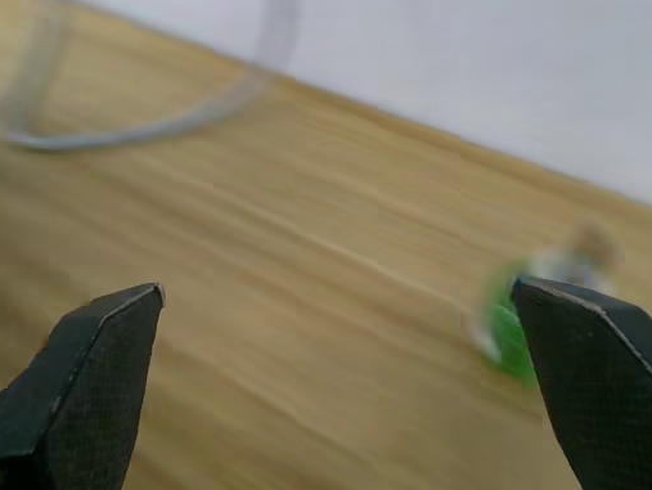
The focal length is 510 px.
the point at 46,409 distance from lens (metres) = 0.058
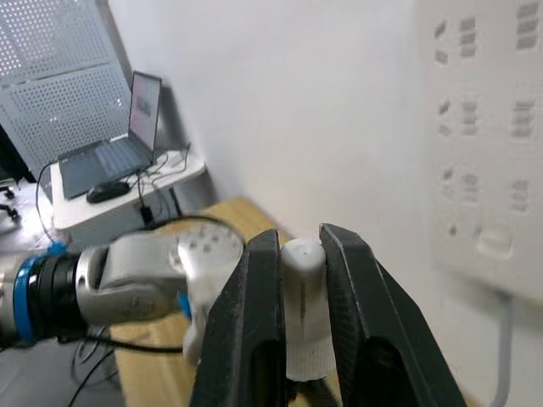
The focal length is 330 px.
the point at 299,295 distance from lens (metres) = 0.091
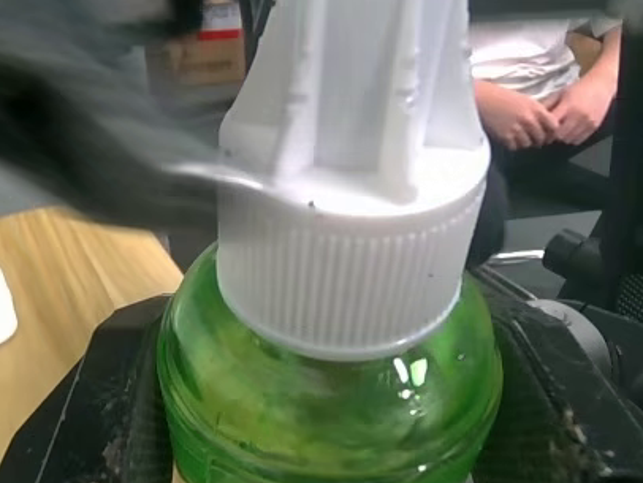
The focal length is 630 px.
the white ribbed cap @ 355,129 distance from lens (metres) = 0.056
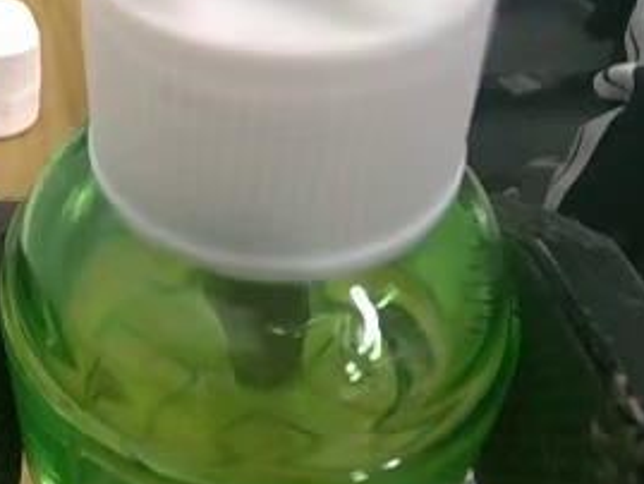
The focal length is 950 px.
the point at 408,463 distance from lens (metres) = 0.072
